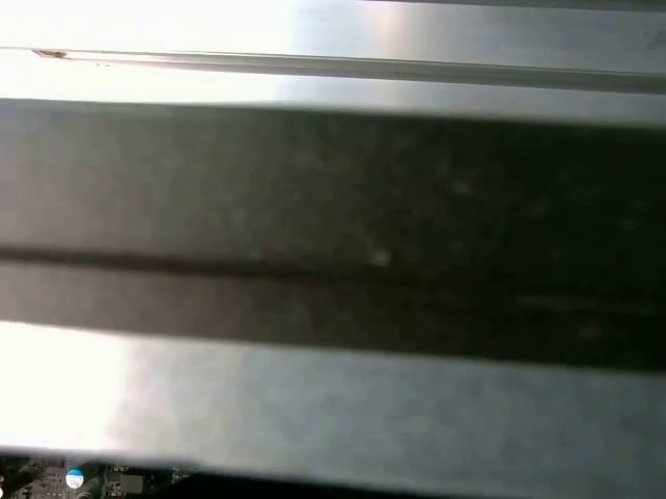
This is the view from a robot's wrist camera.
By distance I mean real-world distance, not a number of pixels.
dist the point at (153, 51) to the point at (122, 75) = 2.0 cm
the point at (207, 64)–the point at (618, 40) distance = 19.6 cm
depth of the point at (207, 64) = 20.2 cm
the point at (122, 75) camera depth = 20.6 cm
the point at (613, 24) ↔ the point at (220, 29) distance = 18.8 cm
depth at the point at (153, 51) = 20.4 cm
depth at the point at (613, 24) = 19.1 cm
